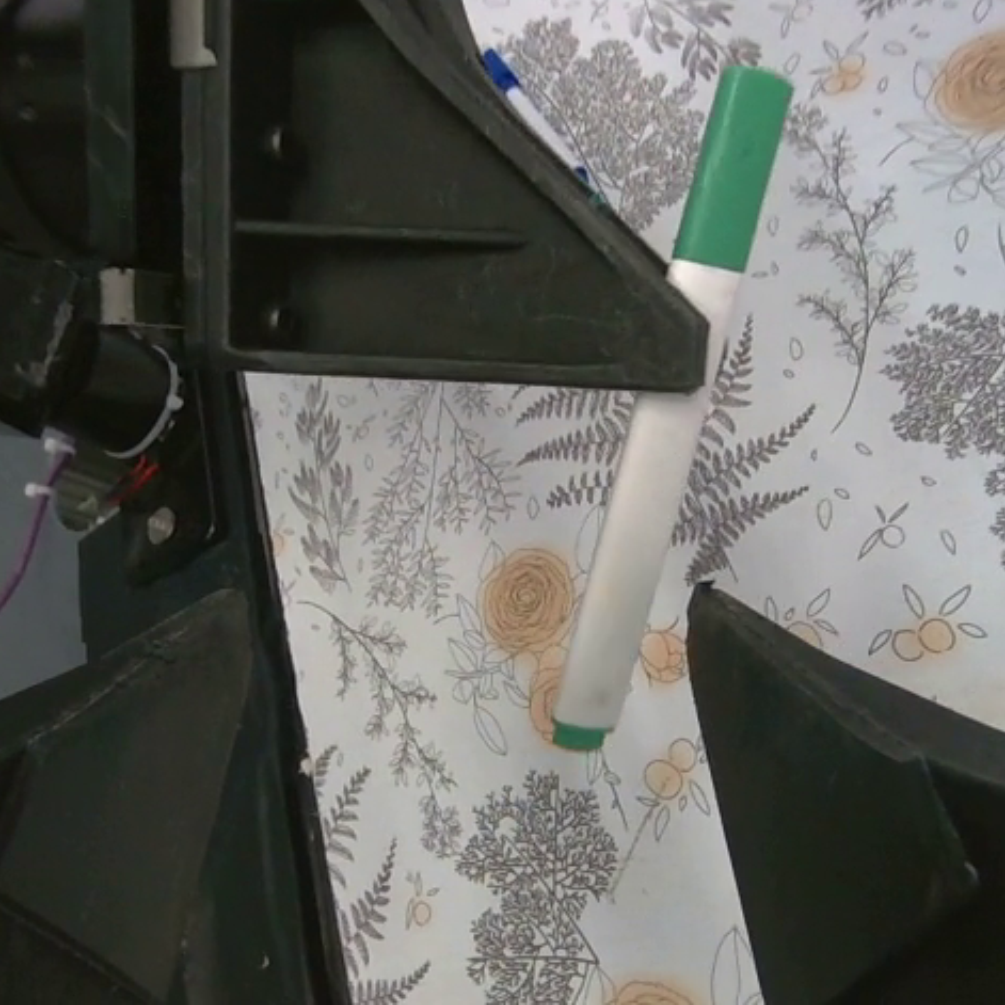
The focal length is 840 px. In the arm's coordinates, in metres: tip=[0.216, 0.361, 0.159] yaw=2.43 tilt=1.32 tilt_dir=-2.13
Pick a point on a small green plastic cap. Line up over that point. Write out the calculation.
Small green plastic cap: at (743, 131)
Where the gripper would land: (711, 717)
Gap right in the image ≈ 0.062 m
Gap up in the image ≈ 0.063 m
Image right, in the arm's axes = (cos(yaw), sin(yaw)) = (cos(2.43), sin(2.43)) = (-0.757, 0.653)
Image up, in the arm's axes = (-sin(yaw), cos(yaw)) = (-0.653, -0.757)
Move = gap right * image right + gap up * image up = 0.062 * (-0.757, 0.653) + 0.063 * (-0.653, -0.757) = (-0.088, -0.007) m
Goal = tip + move = (0.216, 0.361) + (-0.088, -0.007) = (0.128, 0.354) m
Distance to move = sqrt((-0.088)^2 + (-0.007)^2) = 0.088 m
Already lined up (within 0.02 m)? 0.088 >= 0.02, so no
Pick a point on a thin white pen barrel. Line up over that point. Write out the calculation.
Thin white pen barrel: at (668, 419)
Where the gripper would land: (711, 717)
Gap right in the image ≈ 0.040 m (as if seen from straight overhead; perspective puts the point's pixel left of the landing spot)
Gap up in the image ≈ 0.025 m
Image right, in the arm's axes = (cos(yaw), sin(yaw)) = (cos(2.43), sin(2.43)) = (-0.757, 0.653)
Image up, in the arm's axes = (-sin(yaw), cos(yaw)) = (-0.653, -0.757)
Move = gap right * image right + gap up * image up = 0.040 * (-0.757, 0.653) + 0.025 * (-0.653, -0.757) = (-0.047, 0.007) m
Goal = tip + move = (0.216, 0.361) + (-0.047, 0.007) = (0.169, 0.368) m
Distance to move = sqrt((-0.047)^2 + 0.007^2) = 0.048 m
Already lined up (within 0.02 m)? 0.048 >= 0.02, so no
